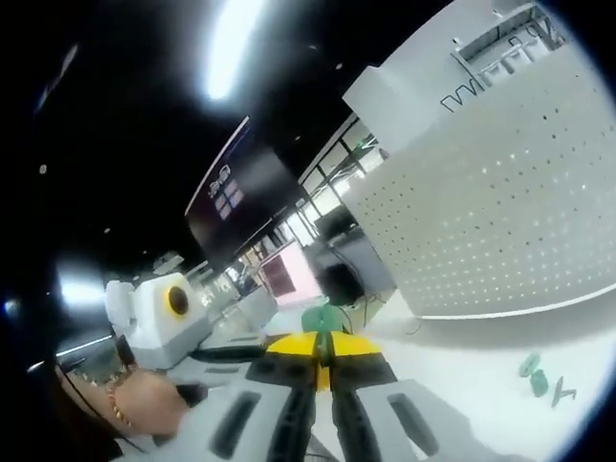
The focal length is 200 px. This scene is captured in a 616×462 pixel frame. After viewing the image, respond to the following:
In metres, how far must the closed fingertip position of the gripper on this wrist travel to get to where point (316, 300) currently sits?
0.610

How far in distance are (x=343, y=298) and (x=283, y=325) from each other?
7.050 ft

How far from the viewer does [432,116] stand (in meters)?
2.004

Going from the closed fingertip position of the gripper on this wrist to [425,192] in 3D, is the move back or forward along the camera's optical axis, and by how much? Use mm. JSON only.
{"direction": "forward", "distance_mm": 172}

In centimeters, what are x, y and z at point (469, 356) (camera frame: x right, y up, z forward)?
(27.3, -22.2, 25.1)

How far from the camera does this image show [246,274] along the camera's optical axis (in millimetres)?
4635

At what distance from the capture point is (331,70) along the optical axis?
6.665ft

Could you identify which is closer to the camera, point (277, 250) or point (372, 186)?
point (372, 186)

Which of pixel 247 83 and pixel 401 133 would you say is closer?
pixel 247 83

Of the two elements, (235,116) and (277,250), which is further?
(235,116)

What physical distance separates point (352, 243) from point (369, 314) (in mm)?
951

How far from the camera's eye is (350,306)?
2.706m

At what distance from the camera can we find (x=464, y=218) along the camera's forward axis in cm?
26.6

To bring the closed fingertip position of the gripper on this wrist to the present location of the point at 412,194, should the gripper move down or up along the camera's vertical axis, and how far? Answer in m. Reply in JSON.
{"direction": "up", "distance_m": 0.127}

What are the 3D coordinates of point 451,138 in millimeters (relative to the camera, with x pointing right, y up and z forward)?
(185, 139, 220)

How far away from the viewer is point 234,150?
24.11 inches

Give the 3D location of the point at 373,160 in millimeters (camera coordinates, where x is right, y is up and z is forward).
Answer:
(1042, 1498, 3730)

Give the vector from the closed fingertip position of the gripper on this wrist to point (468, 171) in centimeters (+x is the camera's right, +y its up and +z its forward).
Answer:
(20.1, 14.8, 9.9)

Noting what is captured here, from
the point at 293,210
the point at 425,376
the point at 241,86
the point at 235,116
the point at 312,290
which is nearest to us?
the point at 425,376

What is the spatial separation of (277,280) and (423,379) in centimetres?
69.6

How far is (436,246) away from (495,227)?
123mm

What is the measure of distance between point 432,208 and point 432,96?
265.1 centimetres

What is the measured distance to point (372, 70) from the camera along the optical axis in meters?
2.121

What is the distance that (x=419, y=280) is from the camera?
1.327 feet

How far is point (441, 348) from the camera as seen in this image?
0.320m

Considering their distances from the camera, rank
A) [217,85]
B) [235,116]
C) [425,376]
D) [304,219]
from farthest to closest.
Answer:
[304,219]
[235,116]
[217,85]
[425,376]

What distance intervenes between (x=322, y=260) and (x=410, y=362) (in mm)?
2746
